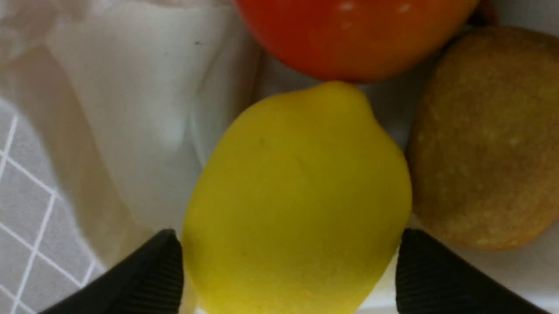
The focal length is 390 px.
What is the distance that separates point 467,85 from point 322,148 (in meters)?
0.042

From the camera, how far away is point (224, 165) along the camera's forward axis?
10.7 centimetres

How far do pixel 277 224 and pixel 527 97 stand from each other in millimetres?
69

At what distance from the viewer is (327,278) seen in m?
0.102

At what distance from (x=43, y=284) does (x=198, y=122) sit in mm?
186

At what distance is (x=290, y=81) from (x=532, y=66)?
7.8cm

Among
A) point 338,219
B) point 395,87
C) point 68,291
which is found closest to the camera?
point 338,219

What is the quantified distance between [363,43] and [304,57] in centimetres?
1.7

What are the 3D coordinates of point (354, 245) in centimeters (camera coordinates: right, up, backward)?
(1.9, -2.2, -10.3)

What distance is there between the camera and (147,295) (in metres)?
0.093

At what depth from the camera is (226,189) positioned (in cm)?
10.3

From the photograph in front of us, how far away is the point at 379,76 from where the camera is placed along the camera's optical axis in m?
0.110

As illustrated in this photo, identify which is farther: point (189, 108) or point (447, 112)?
point (189, 108)

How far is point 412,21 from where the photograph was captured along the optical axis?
0.299 feet

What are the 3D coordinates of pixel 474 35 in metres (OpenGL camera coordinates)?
(0.052, 0.034, -0.108)

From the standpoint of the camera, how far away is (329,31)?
0.095 meters

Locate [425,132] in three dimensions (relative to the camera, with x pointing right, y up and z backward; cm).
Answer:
(4.2, 0.9, -11.4)

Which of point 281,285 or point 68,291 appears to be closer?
point 281,285

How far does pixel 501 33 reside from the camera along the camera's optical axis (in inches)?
4.12

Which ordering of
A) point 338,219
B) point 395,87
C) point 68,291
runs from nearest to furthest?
point 338,219, point 395,87, point 68,291

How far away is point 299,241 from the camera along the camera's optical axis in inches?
3.95

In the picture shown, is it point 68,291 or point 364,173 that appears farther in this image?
point 68,291

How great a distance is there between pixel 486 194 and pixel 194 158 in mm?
100
